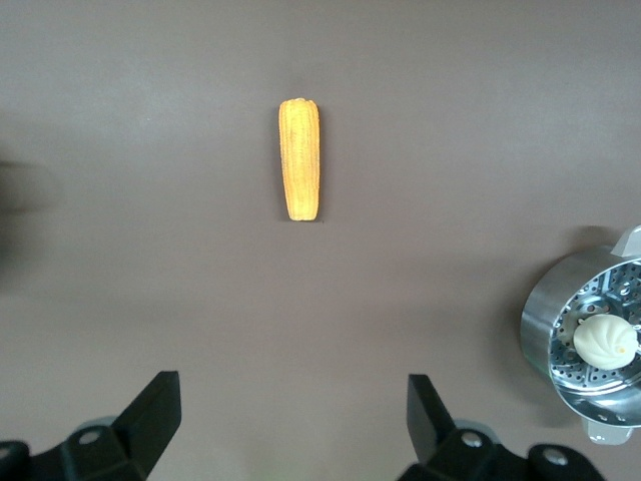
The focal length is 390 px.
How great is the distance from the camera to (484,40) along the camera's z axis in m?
0.499

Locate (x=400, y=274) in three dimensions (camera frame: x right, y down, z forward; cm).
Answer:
(11.2, 4.6, 56.2)

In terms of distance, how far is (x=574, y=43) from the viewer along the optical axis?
0.500m

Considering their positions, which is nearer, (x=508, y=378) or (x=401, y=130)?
(x=401, y=130)

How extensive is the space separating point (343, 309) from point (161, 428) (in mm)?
449

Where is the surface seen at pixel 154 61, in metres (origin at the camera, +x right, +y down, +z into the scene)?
(-0.221, -0.237, 0.504)

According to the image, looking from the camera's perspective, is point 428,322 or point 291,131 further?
point 428,322

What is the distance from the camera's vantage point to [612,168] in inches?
20.96

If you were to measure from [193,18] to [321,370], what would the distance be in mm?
520

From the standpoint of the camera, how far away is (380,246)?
0.554 meters

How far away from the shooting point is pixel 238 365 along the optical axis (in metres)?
0.591

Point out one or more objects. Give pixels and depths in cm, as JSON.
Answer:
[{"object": "steel steamer basket", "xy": [546, 331], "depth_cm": 51.0}, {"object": "white bun", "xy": [606, 341], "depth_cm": 54.0}]

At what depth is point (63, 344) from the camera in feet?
1.919

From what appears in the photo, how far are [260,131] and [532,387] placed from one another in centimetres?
56.1

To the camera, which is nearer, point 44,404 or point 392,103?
point 392,103

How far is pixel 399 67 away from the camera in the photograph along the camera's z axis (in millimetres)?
506

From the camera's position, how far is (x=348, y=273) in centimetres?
56.2

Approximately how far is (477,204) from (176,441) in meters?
0.591
